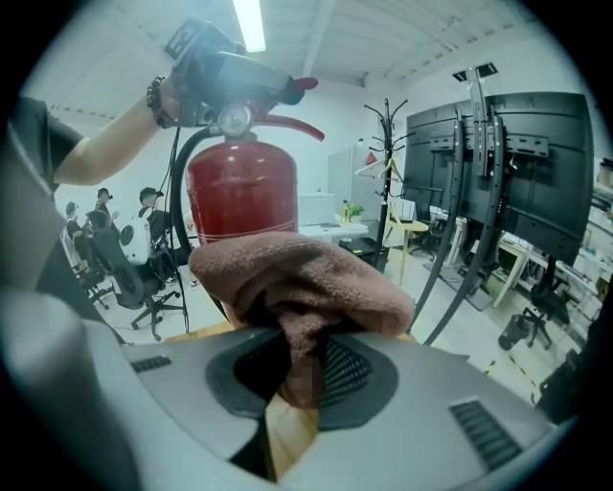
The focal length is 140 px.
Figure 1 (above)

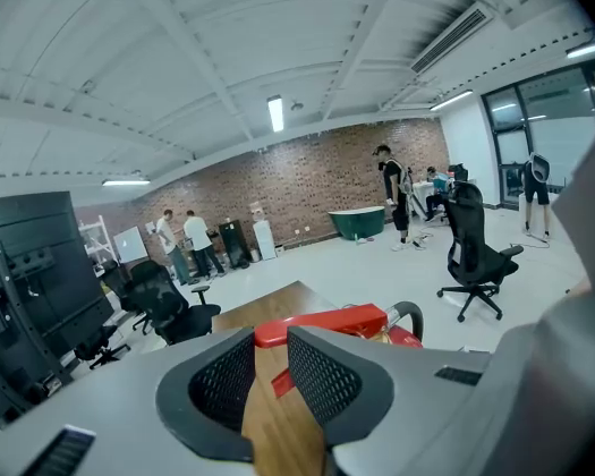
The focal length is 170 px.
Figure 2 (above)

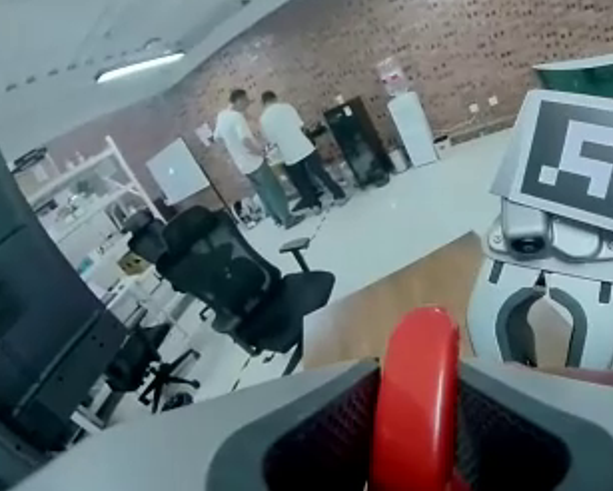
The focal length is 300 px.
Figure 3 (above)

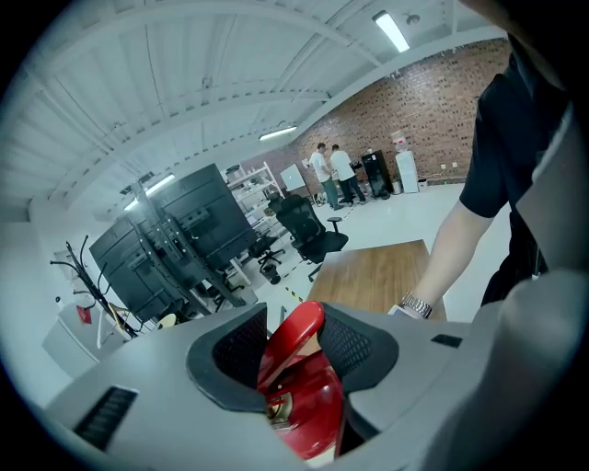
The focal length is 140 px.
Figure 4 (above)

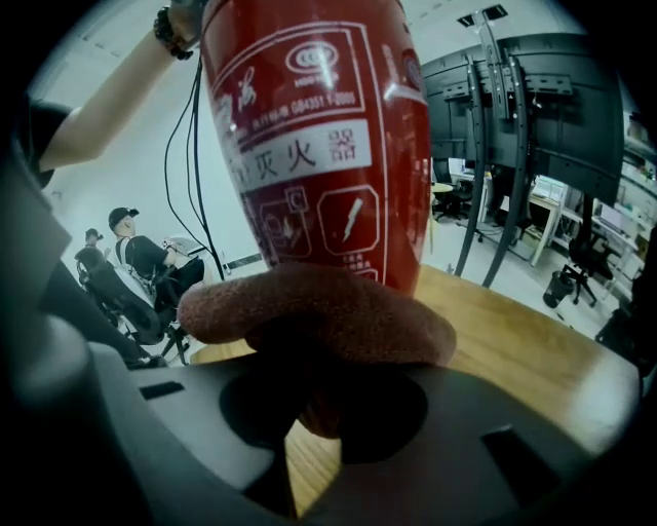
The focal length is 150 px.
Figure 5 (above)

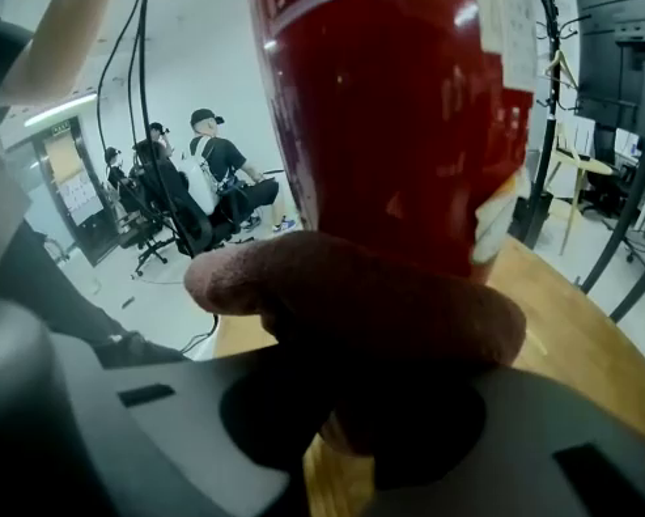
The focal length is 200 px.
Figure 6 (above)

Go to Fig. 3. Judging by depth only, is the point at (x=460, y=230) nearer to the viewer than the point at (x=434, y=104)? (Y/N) Y
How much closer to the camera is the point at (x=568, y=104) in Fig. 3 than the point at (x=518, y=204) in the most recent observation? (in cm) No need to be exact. 74 cm
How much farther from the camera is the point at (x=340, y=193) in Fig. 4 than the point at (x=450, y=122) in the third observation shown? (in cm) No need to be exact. 103 cm
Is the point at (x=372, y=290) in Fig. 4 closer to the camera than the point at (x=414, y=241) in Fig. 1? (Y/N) Y
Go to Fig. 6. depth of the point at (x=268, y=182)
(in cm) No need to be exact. Approximately 179 cm
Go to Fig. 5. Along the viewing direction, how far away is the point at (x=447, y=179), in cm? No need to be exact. Approximately 214 cm
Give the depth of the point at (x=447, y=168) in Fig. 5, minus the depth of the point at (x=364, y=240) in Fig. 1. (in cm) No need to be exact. 39 cm
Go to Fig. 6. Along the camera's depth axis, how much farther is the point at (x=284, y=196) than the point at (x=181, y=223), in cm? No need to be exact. Approximately 80 cm
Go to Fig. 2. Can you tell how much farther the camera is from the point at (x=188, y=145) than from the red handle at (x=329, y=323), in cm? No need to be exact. Approximately 282 cm
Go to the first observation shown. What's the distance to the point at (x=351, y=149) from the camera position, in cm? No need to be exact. Approximately 135 cm
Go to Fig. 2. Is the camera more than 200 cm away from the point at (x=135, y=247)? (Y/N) Y
